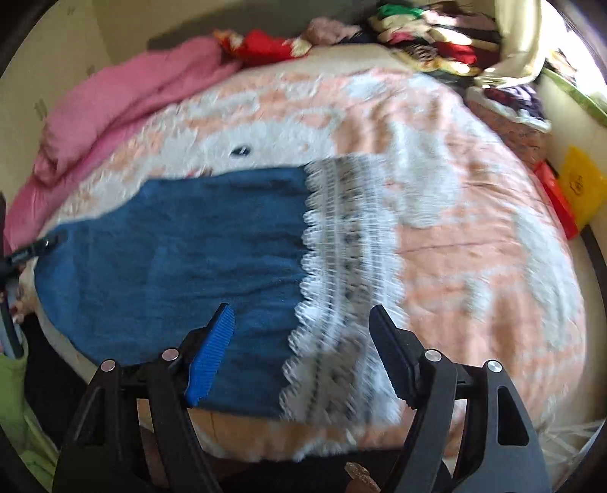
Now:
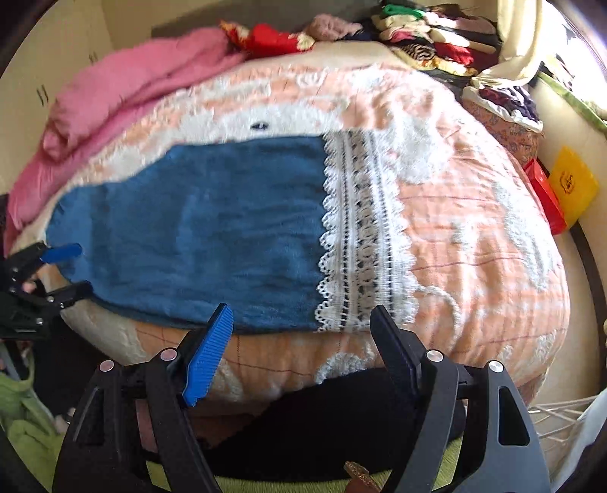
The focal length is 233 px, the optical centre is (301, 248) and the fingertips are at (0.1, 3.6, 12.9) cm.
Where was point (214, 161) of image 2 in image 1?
[184, 203]
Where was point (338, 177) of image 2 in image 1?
[323, 226]
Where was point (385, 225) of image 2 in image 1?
[378, 298]
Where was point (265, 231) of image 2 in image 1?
[233, 299]
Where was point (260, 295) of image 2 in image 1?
[225, 371]
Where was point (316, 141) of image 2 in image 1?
[297, 174]
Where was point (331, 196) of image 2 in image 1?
[312, 253]
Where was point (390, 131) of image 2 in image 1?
[391, 153]
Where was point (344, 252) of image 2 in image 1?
[322, 331]
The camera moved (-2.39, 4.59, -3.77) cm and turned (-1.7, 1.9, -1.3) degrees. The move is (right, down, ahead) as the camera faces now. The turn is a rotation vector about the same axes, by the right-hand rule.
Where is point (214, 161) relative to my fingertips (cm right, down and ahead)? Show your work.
In image 1: (184, 203)
Lens distortion: too large to triangulate
Depth ≈ 24.9 cm
Right of the camera ≈ -10.3 cm
Down from the camera ≈ -10.3 cm
Offset = (right, down, depth) - fingertips = (-10.3, -10.3, 24.9) - (0.1, 3.6, 12.9) = (-10.4, -13.9, 12.0) cm
Between the fingers? no
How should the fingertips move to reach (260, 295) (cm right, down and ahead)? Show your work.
In image 1: (225, 371)
Lens distortion: too large to triangulate
Depth ≈ 16.8 cm
Right of the camera = (x - centre x) * depth / focal length = (260 - 301) * 16.8 / 233 = -3.0 cm
Down from the camera = (y - centre y) * depth / focal length = (295 - 248) * 16.8 / 233 = 3.4 cm
Offset = (right, down, depth) - fingertips = (-3.0, 3.4, 16.8) - (0.1, 3.6, 12.9) = (-3.1, -0.2, 3.9) cm
Between the fingers? no
